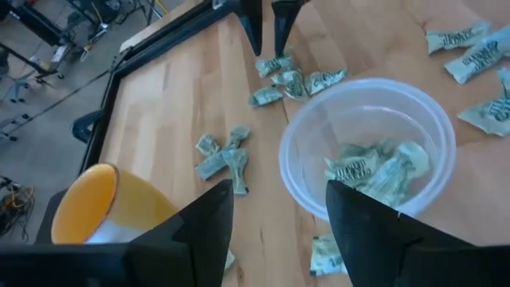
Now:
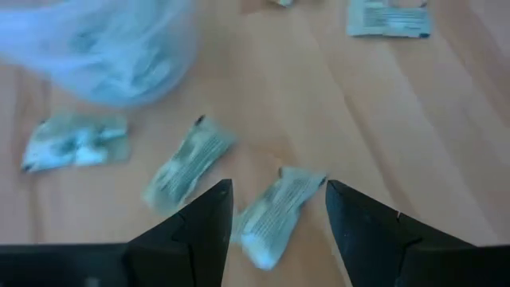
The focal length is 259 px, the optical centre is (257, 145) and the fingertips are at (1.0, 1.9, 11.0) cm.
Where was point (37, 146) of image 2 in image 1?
[320, 257]
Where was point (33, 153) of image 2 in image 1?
[316, 262]
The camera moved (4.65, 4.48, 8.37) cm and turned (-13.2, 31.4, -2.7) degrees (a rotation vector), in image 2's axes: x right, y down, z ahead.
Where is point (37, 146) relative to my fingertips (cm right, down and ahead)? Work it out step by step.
Match in image 1: (320, 257)
Lens distortion: small
With the camera's turn undone = (320, 257) rotated by (13.2, -31.4, 2.7) degrees = (170, 191)
Parallax in x = 170 − 37 = 133 px
Pixels from centre = 170 − 257 = -87 px
Depth = (focal length × move right − pixels from centre × move ahead) ÷ parallax = (259 × 4.65 − (-87) × 8.37) ÷ 133 = (1204.35 − (-728.19)) ÷ 133 = 1932.54 ÷ 133 = 14.5 cm
Right of the camera ≈ -12.5 cm
Down from the camera ≈ 0.0 cm
Offset = (right, down, depth) − fingertips = (-12.5, 0.0, 14.5) − (1.0, 1.9, 11.0) = (-13.5, -1.9, 3.5) cm
If I closed now, would that point be between the fingertips? no
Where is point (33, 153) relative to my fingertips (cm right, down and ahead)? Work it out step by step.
Match in image 1: (316, 262)
Lens distortion: small
With the camera's turn undone = (316, 262) rotated by (13.2, -31.4, 2.7) degrees = (166, 196)
Parallax in x = 166 − 33 = 133 px
Pixels from centre = 166 − 257 = -91 px
Depth = (focal length × move right − pixels from centre × move ahead) ÷ parallax = (259 × 4.65 − (-91) × 8.37) ÷ 133 = (1204.35 − (-761.67)) ÷ 133 = 1966.02 ÷ 133 = 14.8 cm
Right of the camera ≈ -13.0 cm
Down from the camera ≈ 0.4 cm
Offset = (right, down, depth) − fingertips = (-13.0, 0.4, 14.8) − (1.0, 1.9, 11.0) = (-14.0, -1.5, 3.8) cm
If I closed now, would that point be between the fingertips? no
